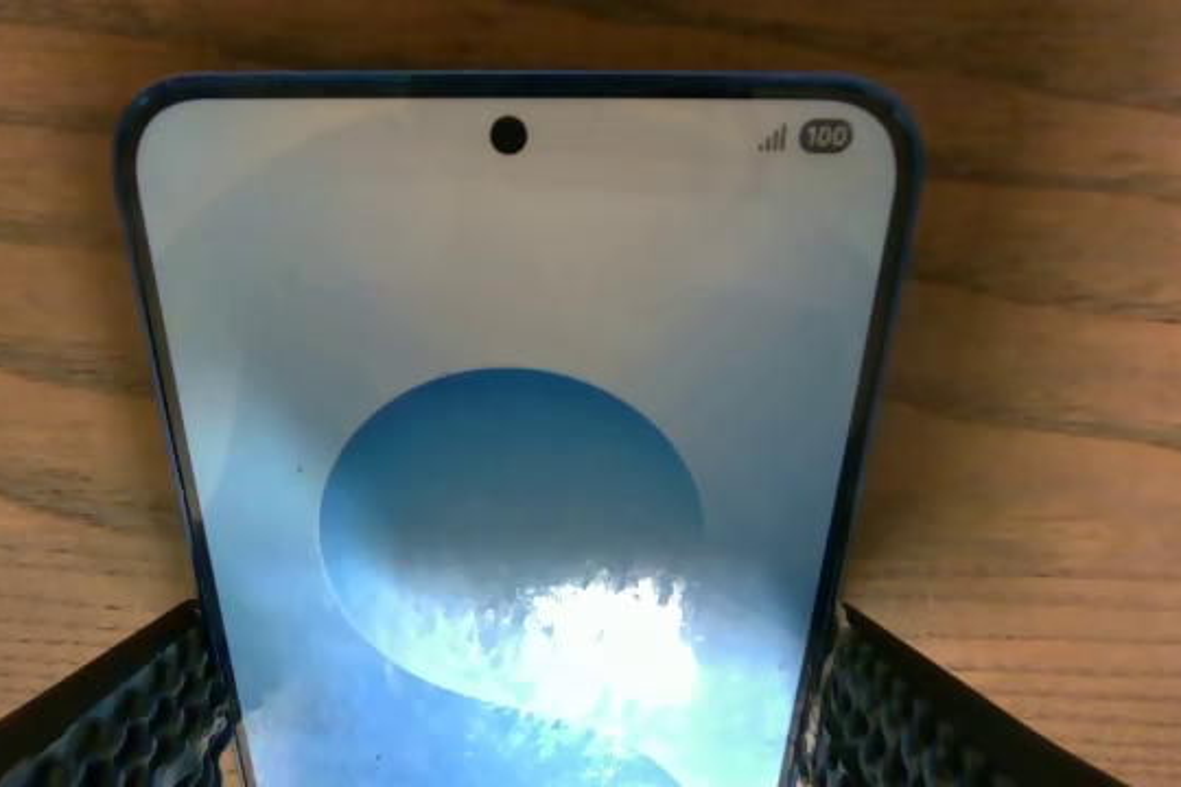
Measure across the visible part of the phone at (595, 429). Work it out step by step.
True size ≈ 7.5 cm
Endpoints: (169, 429), (869, 429)
Apparent size = 869 - 169 = 700 px
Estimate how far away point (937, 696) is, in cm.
7.0
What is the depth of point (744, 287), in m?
0.069
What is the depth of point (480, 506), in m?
0.078
